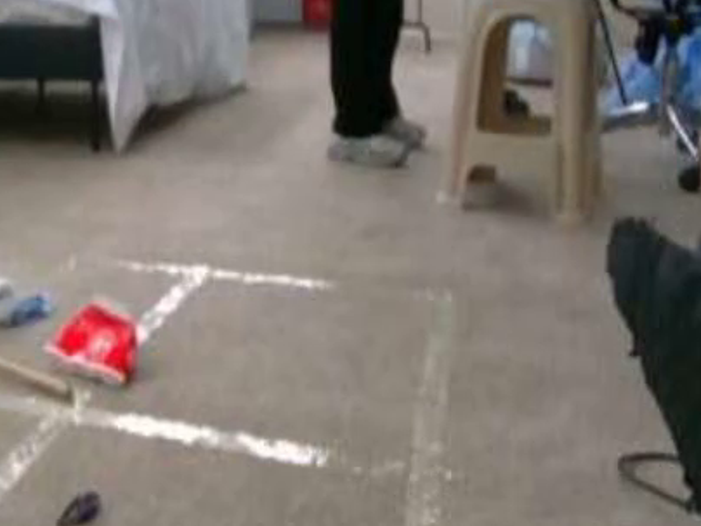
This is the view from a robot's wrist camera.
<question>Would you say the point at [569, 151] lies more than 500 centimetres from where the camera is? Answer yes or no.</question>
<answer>No</answer>
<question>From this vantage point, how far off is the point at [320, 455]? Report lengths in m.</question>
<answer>About 1.16 metres</answer>
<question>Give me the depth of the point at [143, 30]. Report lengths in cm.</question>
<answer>About 301 centimetres</answer>
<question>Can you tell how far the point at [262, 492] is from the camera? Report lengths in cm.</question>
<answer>About 107 centimetres</answer>
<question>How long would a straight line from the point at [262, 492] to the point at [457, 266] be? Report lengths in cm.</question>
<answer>About 93 centimetres</answer>
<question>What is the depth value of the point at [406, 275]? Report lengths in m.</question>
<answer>About 1.85 metres</answer>
